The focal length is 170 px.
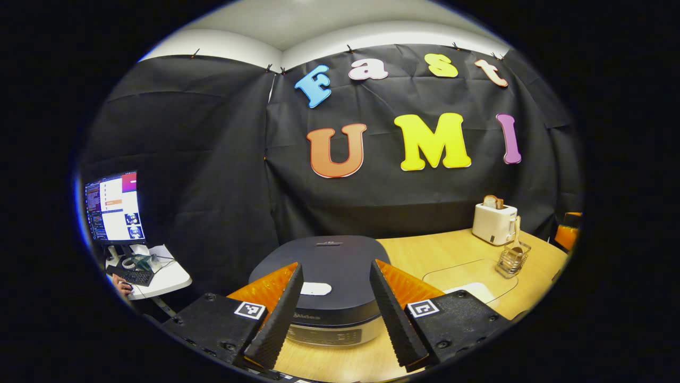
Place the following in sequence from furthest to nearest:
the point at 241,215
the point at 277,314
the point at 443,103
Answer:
the point at 241,215 > the point at 443,103 > the point at 277,314

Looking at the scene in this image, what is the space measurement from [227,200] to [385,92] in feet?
3.168

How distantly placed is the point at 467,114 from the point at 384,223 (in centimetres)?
69.4

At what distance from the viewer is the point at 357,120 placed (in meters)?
0.724

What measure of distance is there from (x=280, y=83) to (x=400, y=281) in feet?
4.143

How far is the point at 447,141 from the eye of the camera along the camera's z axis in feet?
1.871

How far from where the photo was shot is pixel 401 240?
0.671 m

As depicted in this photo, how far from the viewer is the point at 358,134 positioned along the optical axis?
72.0 cm

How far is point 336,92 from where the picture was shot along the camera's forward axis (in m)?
0.751

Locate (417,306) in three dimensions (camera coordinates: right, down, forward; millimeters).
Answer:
(41, 66, 61)

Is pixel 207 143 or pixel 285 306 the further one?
pixel 207 143

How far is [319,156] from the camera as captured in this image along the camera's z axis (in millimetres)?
778

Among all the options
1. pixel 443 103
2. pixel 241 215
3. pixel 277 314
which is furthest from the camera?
pixel 241 215

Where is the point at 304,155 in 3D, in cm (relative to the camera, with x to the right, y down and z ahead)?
(-16.9, -20.7, 79.9)

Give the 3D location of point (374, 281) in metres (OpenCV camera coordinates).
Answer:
(0.030, 0.084, 0.121)

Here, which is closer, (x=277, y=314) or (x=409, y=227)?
(x=277, y=314)

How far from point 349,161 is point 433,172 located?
0.372 metres

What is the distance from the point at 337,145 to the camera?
2.474ft

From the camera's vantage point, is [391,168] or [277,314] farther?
[391,168]

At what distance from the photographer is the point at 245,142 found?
0.771 m

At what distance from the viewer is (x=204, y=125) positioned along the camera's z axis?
569 millimetres

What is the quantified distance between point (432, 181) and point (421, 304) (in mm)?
673

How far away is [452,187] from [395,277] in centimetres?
66.4
